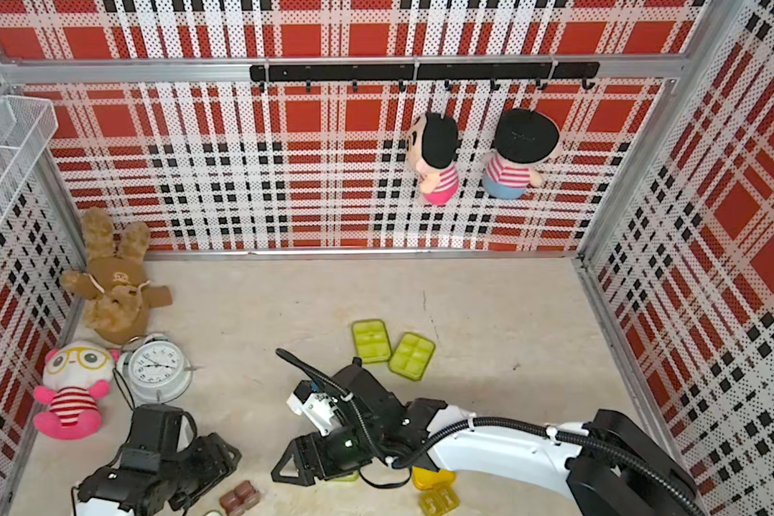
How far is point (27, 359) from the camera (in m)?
1.033
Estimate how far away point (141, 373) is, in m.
0.990
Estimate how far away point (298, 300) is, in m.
1.157
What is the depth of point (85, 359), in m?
0.965
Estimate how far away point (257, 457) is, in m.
0.910
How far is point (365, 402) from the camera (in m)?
0.670
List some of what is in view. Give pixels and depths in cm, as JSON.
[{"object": "small yellow transparent pillbox", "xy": [434, 504], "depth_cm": 85.1}, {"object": "green pillbox white tray", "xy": [410, 359], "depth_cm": 103.3}, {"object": "blue dressed hanging doll", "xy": [523, 138], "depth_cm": 93.9}, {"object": "pink dressed hanging doll", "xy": [434, 143], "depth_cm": 99.0}, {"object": "brown teddy bear", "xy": [115, 285], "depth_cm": 104.3}]
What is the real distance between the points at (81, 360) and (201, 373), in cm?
22.1
